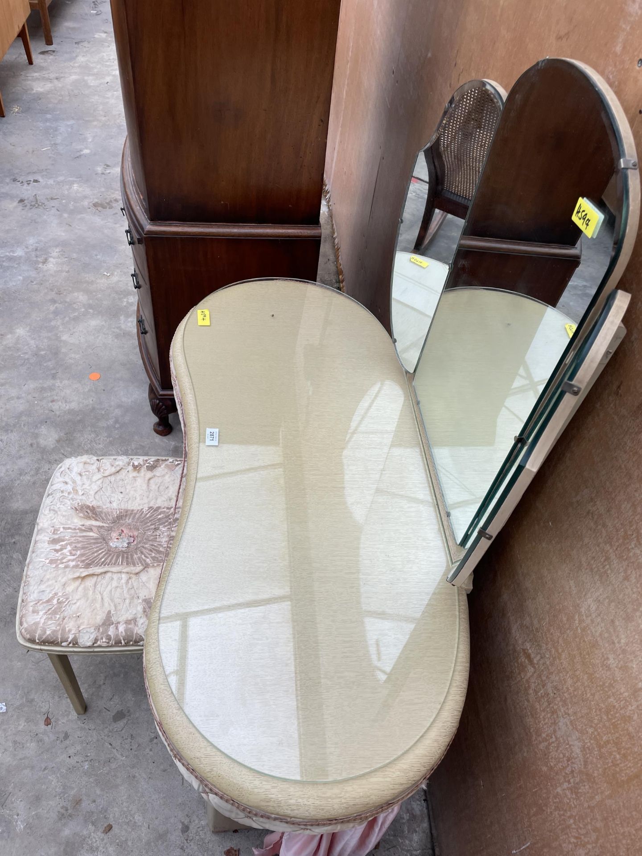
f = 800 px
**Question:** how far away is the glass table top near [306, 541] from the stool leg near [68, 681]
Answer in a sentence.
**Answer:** The distance from the stool leg near [68, 681] to the glass table top near [306, 541] is 612 millimeters.

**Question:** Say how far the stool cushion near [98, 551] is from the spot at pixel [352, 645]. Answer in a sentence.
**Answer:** The stool cushion near [98, 551] and the spot at pixel [352, 645] are 583 millimeters apart.

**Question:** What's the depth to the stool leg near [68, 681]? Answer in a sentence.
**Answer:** From the lens, the stool leg near [68, 681] is about 1488 millimeters away.

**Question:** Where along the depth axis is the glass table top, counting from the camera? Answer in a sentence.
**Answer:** The depth of the glass table top is 1199 millimeters.

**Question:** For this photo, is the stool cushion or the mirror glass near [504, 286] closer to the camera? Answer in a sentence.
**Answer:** Of the stool cushion and the mirror glass near [504, 286], the lower depth value goes to the mirror glass.

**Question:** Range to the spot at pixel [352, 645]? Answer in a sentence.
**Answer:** The distance between the camera and the spot at pixel [352, 645] comes out to 1088 millimeters.

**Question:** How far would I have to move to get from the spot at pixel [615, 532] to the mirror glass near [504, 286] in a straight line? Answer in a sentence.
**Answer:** The distance from the spot at pixel [615, 532] to the mirror glass near [504, 286] is 380 millimeters.

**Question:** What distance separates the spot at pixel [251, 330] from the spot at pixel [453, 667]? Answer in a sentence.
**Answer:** Taking depth into account, the spot at pixel [251, 330] and the spot at pixel [453, 667] are 739 millimeters apart.

